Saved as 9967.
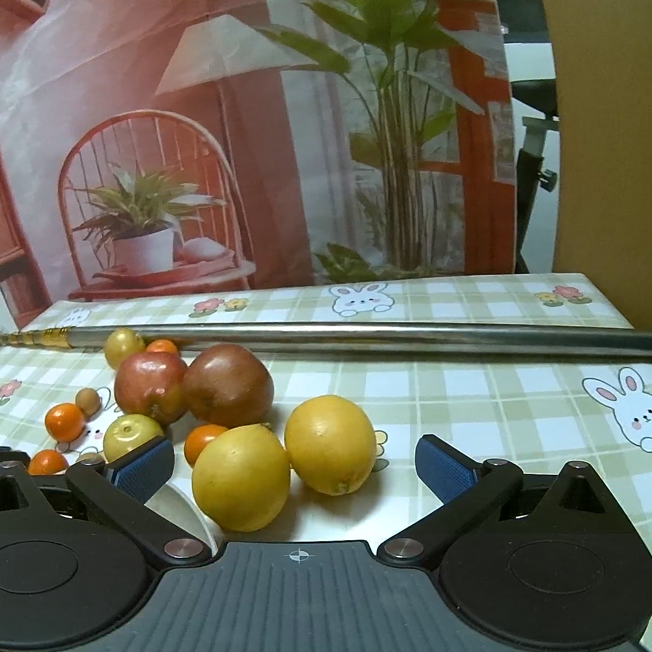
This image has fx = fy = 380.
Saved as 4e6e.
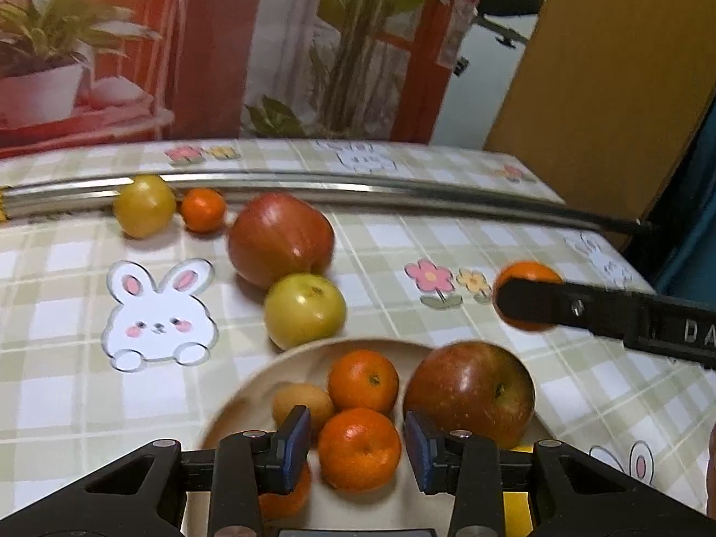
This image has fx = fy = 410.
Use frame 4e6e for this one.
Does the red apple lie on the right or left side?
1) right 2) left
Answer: 1)
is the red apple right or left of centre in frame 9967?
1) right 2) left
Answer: 2)
